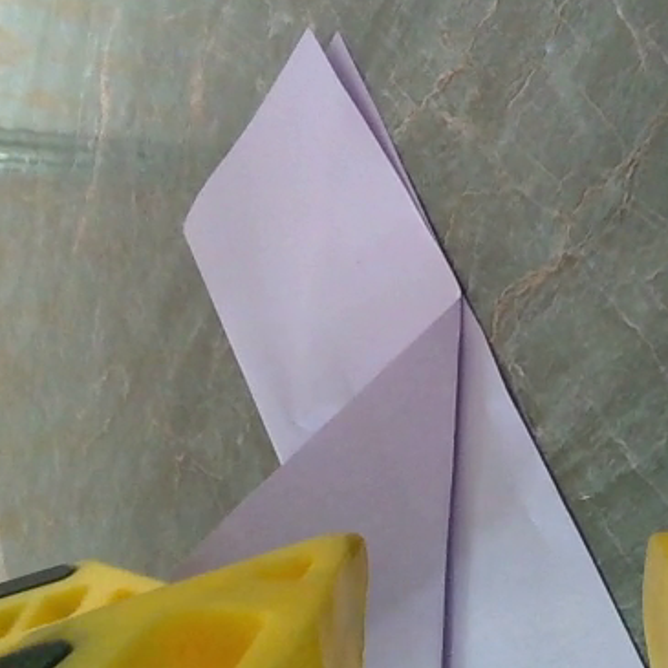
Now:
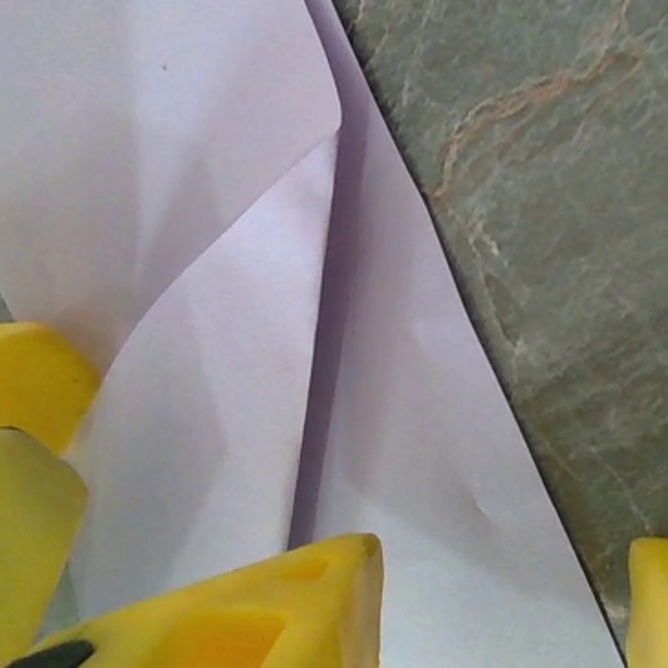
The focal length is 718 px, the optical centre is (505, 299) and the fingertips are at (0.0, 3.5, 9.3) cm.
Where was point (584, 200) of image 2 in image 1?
[561, 340]
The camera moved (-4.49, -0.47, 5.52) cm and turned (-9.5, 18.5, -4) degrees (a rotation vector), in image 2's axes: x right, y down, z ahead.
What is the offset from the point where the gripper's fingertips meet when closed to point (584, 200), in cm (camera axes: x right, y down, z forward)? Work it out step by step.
Match in image 1: (561, 340)
Lens distortion: small
With the camera's turn undone = (561, 340) rotated by (9.5, -18.5, 4) degrees = (326, 215)
Parallax in x = 326 − 584 = -258 px
Pixels from centre = 326 − 505 = -179 px
Depth = (focal length × move right − pixels from centre × move ahead) / parallax = (718 × (-4.49) − (-179) × 5.52) / (-258) = (-3223.82 − (-988.08)) / (-258) = -2235.74 / (-258) = 8.7 cm
Right of the camera = (x − centre x) × depth / focal length = (584 − 505) × 8.7 / 718 = 1.0 cm
Down from the camera = (y − centre y) × depth / focal length = (200 − 299) × 8.7 / 718 = -1.2 cm
Offset = (right, down, depth) − fingertips = (1.0, -1.2, 8.7) − (0.0, 3.5, 9.3) = (1.0, -4.7, -0.6) cm
If I closed now, would that point be between the fingertips? no
